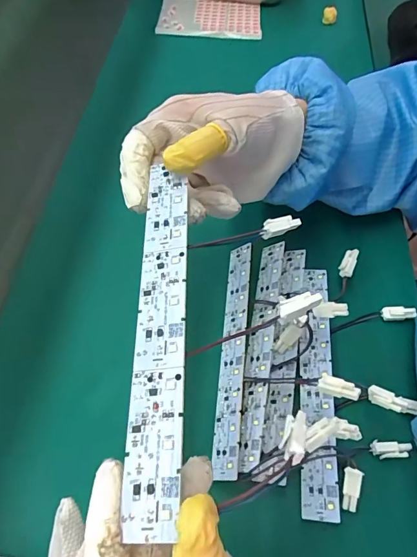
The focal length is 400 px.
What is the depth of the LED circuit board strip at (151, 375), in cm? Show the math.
Edges: (173, 173), (146, 543)
Physical size ≈ 17.6 cm
Apparent size = √((173 - 146)² + (543 - 173)²) = 371 px
Depth = focal length · physical size / apparent size = 400 · 17.6 / 371 = 19.0 cm
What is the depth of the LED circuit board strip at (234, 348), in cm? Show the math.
Edges: (239, 246), (224, 480)
Physical size ≈ 18.4 cm
Apparent size = √((239 - 224)² + (480 - 246)²) = 234 px
Depth = focal length · physical size / apparent size = 400 · 18.4 / 234 = 31.5 cm
